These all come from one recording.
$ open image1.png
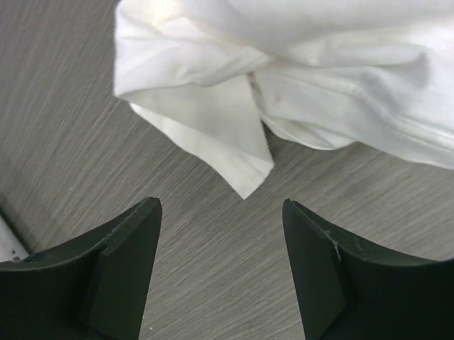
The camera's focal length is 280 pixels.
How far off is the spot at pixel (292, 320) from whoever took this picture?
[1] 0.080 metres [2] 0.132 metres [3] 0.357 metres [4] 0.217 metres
4
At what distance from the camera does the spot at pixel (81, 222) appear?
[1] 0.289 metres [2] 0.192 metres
1
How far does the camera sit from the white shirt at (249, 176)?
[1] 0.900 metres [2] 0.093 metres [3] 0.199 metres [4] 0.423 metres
3
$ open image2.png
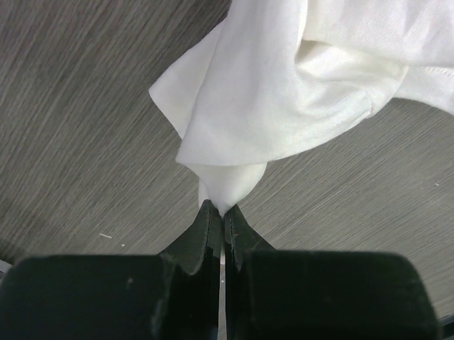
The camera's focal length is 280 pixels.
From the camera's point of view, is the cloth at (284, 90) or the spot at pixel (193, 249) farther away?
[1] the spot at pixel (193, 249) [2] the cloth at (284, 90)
2
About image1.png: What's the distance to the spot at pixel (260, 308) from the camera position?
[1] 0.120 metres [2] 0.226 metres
2
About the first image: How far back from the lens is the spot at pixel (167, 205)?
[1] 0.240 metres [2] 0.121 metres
1
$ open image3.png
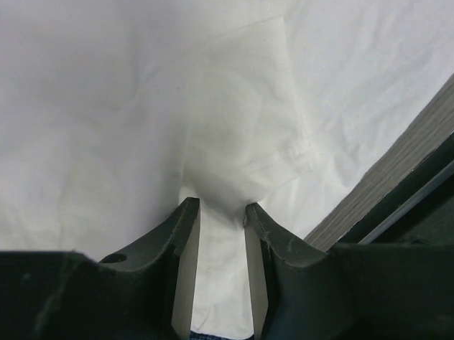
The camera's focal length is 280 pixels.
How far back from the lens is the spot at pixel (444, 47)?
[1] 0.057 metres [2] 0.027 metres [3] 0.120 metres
3
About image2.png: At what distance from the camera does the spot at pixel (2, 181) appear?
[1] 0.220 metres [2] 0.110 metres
1
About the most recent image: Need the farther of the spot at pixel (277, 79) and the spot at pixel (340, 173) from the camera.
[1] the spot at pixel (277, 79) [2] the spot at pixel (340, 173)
2
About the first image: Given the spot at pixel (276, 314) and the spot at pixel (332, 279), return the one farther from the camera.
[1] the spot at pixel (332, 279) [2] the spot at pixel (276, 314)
2
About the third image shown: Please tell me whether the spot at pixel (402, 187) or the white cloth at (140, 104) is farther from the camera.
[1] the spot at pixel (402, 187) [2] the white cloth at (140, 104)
1
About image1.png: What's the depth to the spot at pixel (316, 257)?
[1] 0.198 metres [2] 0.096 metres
2
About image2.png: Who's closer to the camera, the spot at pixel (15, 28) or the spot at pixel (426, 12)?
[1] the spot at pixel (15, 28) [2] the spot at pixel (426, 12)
2
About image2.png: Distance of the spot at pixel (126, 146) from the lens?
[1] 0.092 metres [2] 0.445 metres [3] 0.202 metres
3
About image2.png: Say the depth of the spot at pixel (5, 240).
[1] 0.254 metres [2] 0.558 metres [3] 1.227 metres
1
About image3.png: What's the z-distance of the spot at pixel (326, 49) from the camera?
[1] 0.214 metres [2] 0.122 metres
2
